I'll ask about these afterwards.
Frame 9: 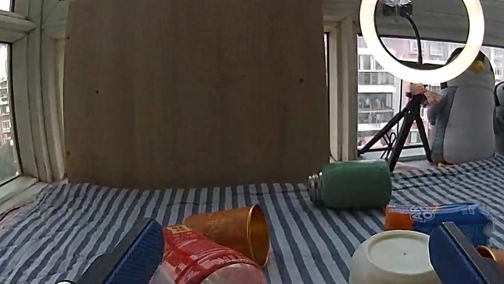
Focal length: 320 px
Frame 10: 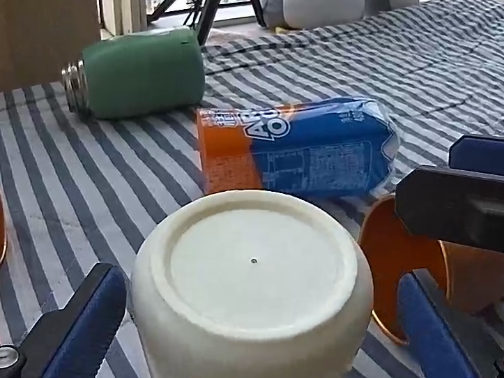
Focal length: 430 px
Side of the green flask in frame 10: left.
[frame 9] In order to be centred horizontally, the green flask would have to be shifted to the left.
